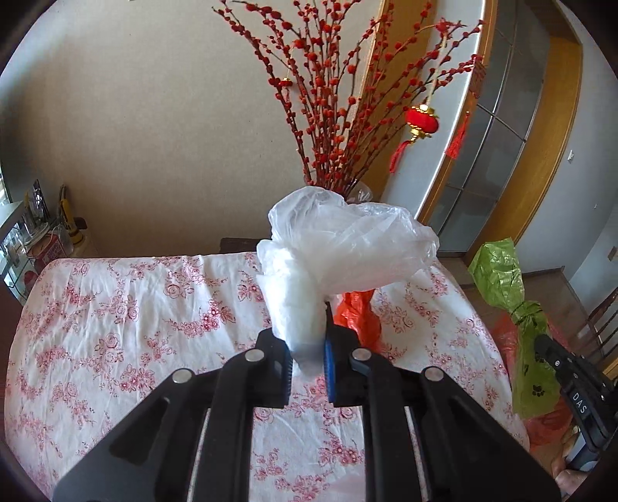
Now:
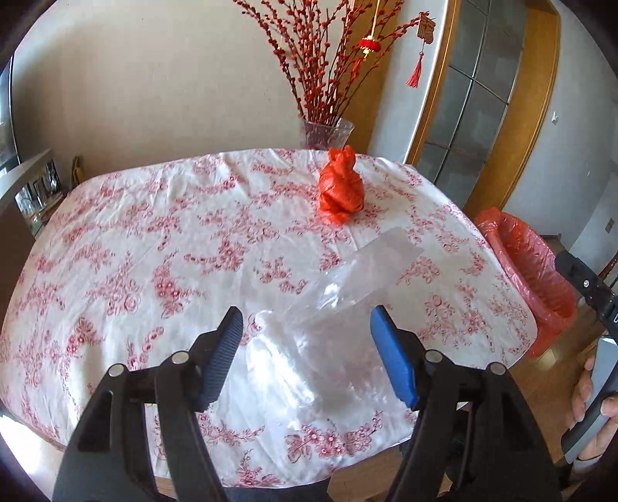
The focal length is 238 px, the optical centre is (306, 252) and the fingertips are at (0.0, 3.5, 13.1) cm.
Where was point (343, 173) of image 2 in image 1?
[359, 318]
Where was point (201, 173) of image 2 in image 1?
[175, 296]
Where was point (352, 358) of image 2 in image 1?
out of view
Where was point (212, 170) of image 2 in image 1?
[189, 291]
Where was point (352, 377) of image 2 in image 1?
out of view
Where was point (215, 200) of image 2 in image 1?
[194, 349]
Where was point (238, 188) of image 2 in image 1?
[222, 330]
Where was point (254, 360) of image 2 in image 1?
out of view
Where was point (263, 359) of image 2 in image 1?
out of view
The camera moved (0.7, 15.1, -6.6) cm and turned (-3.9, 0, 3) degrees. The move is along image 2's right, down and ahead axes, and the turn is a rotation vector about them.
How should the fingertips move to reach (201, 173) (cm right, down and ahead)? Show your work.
In image 1: (175, 296)
Lens distortion: too large to triangulate
Depth by eye ~ 29.9 cm
Right of the camera ~ -14.9 cm
Down from the camera ~ -11.1 cm
From the fingertips = (right, down, depth) - fingertips = (-14.9, -11.1, 29.9) - (0.0, 3.5, 13.1) = (-14.9, -14.6, 16.8) cm
Is that point where the fingertips would close? no
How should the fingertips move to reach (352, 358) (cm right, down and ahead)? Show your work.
In image 1: out of view, so can't triangulate
Depth by eye ~ 14.3 cm
Right of the camera ~ 3.0 cm
Down from the camera ~ 7.0 cm
From the fingertips = (right, down, depth) - fingertips = (3.0, 7.0, 14.3) - (0.0, 3.5, 13.1) = (3.0, 3.5, 1.2) cm
Is that point where the fingertips would close? no
